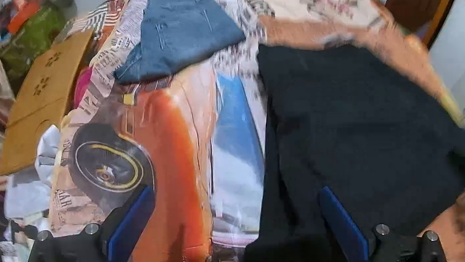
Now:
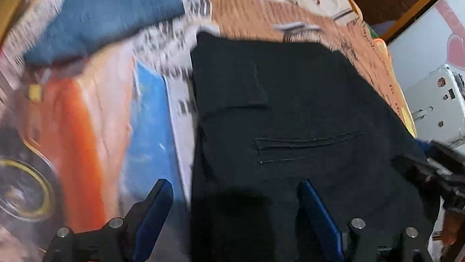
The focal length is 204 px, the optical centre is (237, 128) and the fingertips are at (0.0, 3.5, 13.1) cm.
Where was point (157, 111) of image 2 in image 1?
[237, 98]
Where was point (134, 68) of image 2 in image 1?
[215, 76]
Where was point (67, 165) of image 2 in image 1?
[159, 148]
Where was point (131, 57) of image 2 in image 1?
[212, 70]
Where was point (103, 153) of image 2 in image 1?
[194, 135]
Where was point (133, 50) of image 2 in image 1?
[212, 66]
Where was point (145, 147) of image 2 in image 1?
[230, 119]
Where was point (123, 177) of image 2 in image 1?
[212, 145]
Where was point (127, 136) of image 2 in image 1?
[213, 119]
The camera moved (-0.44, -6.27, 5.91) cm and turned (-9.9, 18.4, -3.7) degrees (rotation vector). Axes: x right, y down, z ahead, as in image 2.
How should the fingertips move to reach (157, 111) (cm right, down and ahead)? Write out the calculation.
Match in image 1: (237, 98)
Lens distortion: small
Corrected for the turn = (237, 98) rotated by (9.9, -18.4, 3.7) degrees = (171, 56)
Parallax in y = 56 − 111 = -55 px
Pixels from centre = 56 − 128 = -72 px
Depth = (focal length × move down − pixels from centre × move ahead) / parallax = (204 × (-6.27) − (-72) × 5.91) / (-55) = (-1279.08 − (-425.52)) / (-55) = -853.56 / (-55) = 15.5 cm
Right of the camera ≈ -6.4 cm
Down from the camera ≈ -1.4 cm
From the fingertips = (right, down, depth) − fingertips = (-6.4, -1.4, 15.5) − (0.0, 3.5, 13.1) = (-6.4, -4.9, 2.4) cm
Between the fingers? no
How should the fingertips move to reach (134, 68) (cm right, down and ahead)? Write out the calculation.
Match in image 1: (215, 76)
Lens distortion: too large to triangulate
Depth ≈ 18.9 cm
Right of the camera ≈ -10.8 cm
Down from the camera ≈ -6.4 cm
From the fingertips = (right, down, depth) − fingertips = (-10.8, -6.4, 18.9) − (0.0, 3.5, 13.1) = (-10.8, -9.9, 5.8) cm
Between the fingers? no
